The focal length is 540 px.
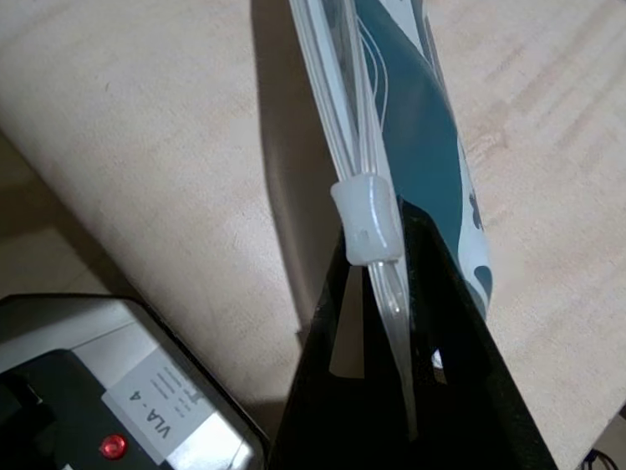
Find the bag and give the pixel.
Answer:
(412, 114)

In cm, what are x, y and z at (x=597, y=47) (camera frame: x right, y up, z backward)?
(11.0, 7.3, -20.2)

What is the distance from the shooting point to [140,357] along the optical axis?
0.652m

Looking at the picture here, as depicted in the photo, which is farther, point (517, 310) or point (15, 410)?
point (15, 410)

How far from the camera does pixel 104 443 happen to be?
24.32 inches

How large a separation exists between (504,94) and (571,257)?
0.208 ft

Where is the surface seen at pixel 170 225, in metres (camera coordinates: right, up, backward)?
(-0.045, 0.003, -0.170)

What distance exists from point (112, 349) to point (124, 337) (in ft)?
0.065

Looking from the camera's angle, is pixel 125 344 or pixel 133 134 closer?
pixel 133 134

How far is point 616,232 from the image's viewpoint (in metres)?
0.177

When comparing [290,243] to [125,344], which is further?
[125,344]

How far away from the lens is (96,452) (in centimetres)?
61.5

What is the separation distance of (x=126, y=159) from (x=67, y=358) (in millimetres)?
554

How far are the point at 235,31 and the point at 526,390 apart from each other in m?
0.152

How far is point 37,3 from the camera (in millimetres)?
187

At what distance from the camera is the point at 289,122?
18.1cm

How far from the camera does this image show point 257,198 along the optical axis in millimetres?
171

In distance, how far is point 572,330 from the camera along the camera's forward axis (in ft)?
0.539
